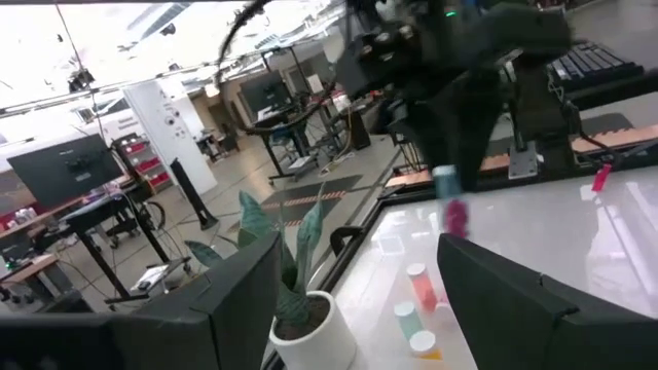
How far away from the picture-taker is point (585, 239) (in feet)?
1.465

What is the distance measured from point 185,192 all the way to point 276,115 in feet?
4.668

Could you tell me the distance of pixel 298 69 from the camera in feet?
16.250

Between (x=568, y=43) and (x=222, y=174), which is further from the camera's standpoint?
(x=222, y=174)

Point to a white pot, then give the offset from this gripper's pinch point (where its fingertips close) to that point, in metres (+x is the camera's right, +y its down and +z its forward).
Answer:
[311, 338], offset (-0.034, 0.153, 0.270)

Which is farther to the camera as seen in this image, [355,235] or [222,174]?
[222,174]

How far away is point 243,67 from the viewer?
4889 mm

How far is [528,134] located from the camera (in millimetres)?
593

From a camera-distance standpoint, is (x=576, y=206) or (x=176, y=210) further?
(x=176, y=210)

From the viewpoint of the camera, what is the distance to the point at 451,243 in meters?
0.098

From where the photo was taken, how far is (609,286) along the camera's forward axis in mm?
370

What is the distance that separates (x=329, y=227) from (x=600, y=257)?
244.7 cm

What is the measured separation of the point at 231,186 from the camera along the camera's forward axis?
512.8cm

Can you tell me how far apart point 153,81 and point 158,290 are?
3085 mm

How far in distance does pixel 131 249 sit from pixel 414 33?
4.549m

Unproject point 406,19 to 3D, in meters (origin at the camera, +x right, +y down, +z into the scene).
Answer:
(0.053, -0.120, 0.235)

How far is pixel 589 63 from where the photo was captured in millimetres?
861

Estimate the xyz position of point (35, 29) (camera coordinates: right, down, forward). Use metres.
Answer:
(-3.149, -1.688, 3.506)
